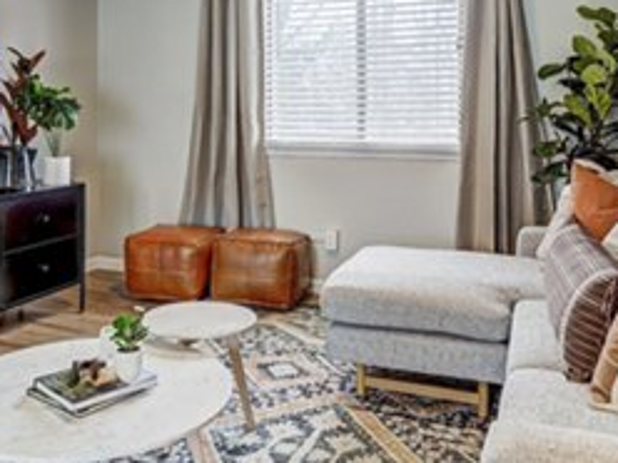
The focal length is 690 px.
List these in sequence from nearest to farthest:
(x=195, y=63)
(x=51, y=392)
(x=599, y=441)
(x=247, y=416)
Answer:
1. (x=599, y=441)
2. (x=51, y=392)
3. (x=247, y=416)
4. (x=195, y=63)

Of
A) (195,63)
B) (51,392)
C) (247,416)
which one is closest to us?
(51,392)

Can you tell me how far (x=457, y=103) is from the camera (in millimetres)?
4184

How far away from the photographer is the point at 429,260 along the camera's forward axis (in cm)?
342

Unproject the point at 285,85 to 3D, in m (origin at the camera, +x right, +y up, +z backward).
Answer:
(-0.17, 0.99, -4.55)

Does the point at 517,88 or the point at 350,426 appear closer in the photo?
the point at 350,426

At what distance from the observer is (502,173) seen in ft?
13.2

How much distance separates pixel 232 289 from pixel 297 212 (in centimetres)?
71

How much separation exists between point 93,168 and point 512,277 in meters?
3.19

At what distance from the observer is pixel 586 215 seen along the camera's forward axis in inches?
112

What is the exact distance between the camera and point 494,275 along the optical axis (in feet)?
10.2

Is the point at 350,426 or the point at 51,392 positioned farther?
the point at 350,426

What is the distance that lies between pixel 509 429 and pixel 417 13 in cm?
329

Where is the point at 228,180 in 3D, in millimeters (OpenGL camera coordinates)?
(-553, 357, -4573)

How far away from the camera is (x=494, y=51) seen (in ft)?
12.9

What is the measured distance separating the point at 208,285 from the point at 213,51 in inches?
60.6

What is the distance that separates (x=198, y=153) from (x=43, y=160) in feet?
3.31

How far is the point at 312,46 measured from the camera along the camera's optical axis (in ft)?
14.5

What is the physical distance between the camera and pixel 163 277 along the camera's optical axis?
14.0 ft

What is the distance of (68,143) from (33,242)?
3.94 feet

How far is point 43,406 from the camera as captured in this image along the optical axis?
192cm

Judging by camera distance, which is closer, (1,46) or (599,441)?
(599,441)

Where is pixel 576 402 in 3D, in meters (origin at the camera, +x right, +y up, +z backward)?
(0.66, -0.41, -1.88)
